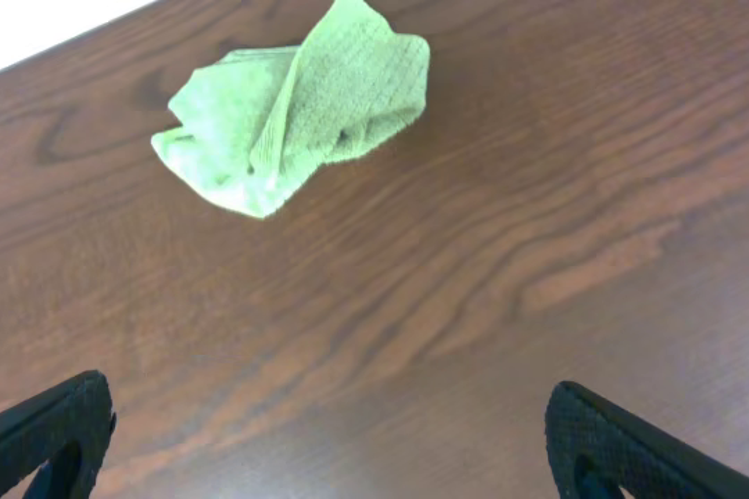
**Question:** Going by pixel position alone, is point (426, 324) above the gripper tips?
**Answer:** Yes.

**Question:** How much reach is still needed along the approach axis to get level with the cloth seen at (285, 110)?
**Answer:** 8 inches.

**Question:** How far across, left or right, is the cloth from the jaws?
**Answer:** Maybe 1 inch to the left.

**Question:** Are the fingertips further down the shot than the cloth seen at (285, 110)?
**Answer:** Yes.

